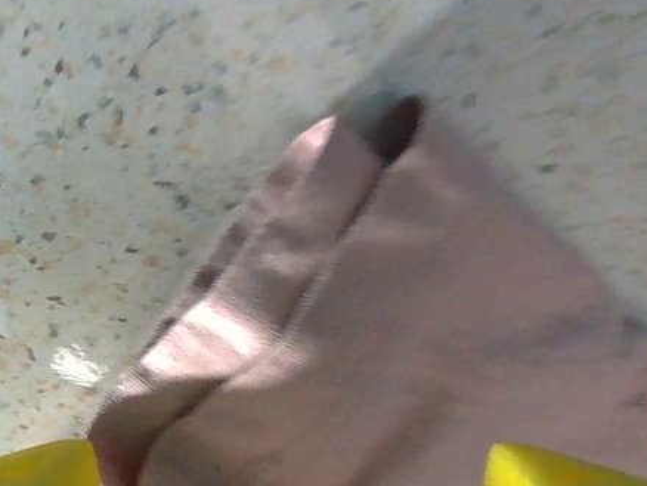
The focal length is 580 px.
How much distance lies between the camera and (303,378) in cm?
13.2

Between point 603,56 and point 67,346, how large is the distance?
13.9cm

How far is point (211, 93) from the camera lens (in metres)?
0.115

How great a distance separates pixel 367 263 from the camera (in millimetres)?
132

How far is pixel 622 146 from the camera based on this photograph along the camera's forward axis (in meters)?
0.150

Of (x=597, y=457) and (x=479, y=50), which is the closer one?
(x=479, y=50)

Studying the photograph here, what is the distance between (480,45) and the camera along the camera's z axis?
0.130 m

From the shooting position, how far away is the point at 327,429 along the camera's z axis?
0.451 ft

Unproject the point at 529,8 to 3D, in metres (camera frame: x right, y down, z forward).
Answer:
(0.045, -0.052, 0.131)

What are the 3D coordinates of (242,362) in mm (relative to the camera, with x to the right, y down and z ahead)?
(-18, 27, 127)

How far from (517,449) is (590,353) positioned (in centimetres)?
9.4

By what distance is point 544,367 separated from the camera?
0.164 m

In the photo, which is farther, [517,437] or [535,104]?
[517,437]

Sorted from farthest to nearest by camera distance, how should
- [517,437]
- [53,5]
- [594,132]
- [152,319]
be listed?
[517,437], [594,132], [152,319], [53,5]

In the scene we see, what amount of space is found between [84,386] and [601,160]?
0.446 feet

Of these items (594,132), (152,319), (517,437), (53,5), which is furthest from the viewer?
(517,437)

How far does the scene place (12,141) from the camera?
10.6cm

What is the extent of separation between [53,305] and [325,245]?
0.059 metres

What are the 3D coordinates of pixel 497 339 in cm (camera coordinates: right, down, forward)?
(4.6, 2.6, 15.5)

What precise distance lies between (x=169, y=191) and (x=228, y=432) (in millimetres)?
56

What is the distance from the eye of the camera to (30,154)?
108mm

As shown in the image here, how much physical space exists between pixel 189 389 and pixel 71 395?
2.7 centimetres

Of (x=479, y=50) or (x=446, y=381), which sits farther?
(x=446, y=381)
